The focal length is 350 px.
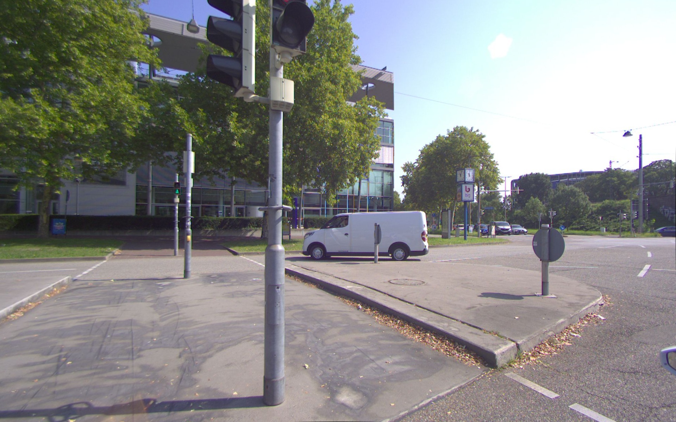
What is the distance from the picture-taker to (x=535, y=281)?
7226 mm

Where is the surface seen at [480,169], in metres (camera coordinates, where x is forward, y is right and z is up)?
(49.49, 19.90, 6.01)

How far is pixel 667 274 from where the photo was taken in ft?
29.4

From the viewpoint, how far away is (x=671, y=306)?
583 cm

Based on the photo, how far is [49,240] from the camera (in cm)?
1784

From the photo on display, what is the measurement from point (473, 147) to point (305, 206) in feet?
81.5

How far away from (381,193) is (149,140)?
123 ft

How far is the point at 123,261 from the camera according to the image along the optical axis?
12257 millimetres

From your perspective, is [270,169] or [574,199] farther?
[574,199]

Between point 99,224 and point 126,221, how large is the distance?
1.80 m

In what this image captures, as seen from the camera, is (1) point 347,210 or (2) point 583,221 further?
(2) point 583,221

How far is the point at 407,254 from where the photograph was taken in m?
13.1

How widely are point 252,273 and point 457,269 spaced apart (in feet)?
17.2

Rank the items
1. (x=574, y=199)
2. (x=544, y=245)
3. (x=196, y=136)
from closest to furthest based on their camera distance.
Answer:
(x=544, y=245) < (x=196, y=136) < (x=574, y=199)

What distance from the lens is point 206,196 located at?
47.6 m

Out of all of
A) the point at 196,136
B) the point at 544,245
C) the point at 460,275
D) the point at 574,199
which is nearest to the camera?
the point at 544,245

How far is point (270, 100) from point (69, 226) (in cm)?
2968

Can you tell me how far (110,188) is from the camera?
3583 centimetres

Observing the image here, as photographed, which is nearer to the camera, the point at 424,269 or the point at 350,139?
the point at 424,269

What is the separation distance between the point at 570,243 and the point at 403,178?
49.3m

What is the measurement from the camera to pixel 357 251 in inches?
534

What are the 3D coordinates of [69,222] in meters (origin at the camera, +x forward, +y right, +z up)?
(25.45, -19.90, -0.61)

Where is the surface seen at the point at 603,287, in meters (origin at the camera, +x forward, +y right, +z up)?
(7.44, 5.64, -1.53)
